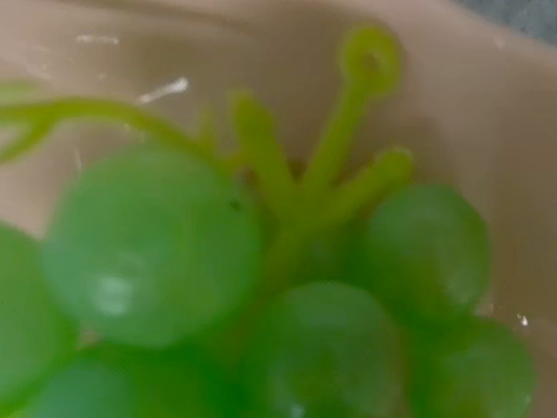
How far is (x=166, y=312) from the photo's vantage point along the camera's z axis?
6.3 centimetres

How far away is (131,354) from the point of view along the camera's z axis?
66 millimetres

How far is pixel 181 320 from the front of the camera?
6.4cm

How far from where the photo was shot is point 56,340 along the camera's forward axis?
69mm
